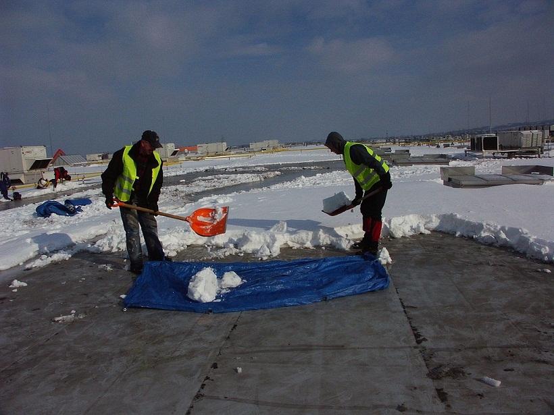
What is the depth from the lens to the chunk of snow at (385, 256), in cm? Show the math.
Opposite edges: (384, 246), (384, 265)
Real span across the line of sight ~ 22.3 cm
Span in the image = 265 - 246 = 19 px
Focal length ~ 400 px
Distance from the camera = focal length * real span / span in the image = 400 * 22.3 / 19 = 469.5 cm
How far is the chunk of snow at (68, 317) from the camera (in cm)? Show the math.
Opposite edges: (56, 322), (83, 313)
Real span across the line of sight ~ 27.5 cm
Span in the image = sqrt((83 - 56)**2 + (322 - 313)**2) = 28 px
Distance from the camera = focal length * real span / span in the image = 400 * 27.5 / 28 = 392.9 cm
